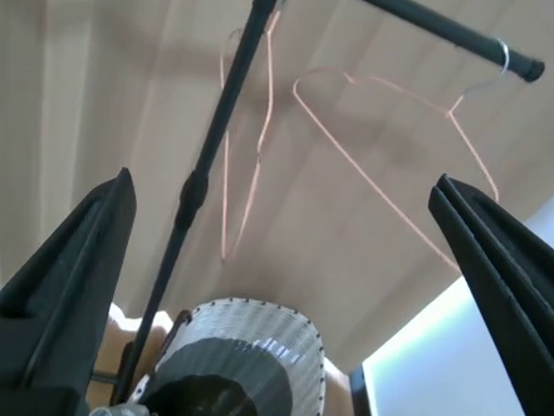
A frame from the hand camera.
farther item, the point at (195, 140) vs the point at (504, 326) ... the point at (195, 140)
camera range to the point at (15, 251) ... 36.4 in
the point at (323, 197) depth (from camera) ... 34.6 in
proximity winner the point at (432, 158) vs the point at (368, 279) ... the point at (432, 158)
the point at (470, 254) z-depth ... 6.3 in
